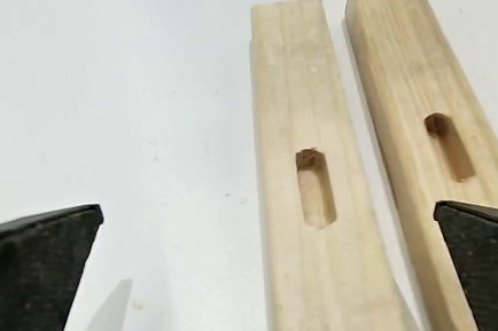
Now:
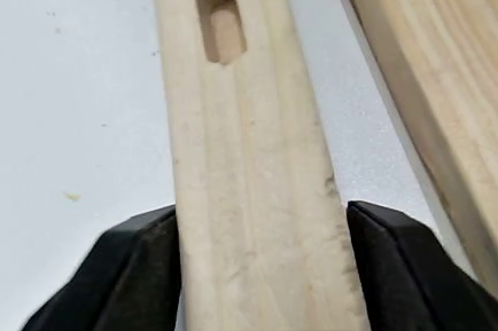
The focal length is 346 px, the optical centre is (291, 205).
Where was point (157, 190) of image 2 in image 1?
[210, 319]
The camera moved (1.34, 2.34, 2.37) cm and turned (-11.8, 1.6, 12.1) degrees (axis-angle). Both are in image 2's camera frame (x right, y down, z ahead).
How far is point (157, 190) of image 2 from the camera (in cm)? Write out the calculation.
Same point in image 1: (210, 319)
Lens distortion: small
Without the rotation = (210, 319) rotated by (11.8, -1.6, -12.1) degrees = (221, 260)
Disparity in y = 260 - 190 = 70 px
Pixels from centre = 260 - 205 = 55 px
Depth = (focal length × move down - pixels from centre × move ahead) / disparity = (346 × 2.34 - 55 × 2.37) / 70 = (809.64 - 130.35) / 70 = 679.29 / 70 = 9.7 cm
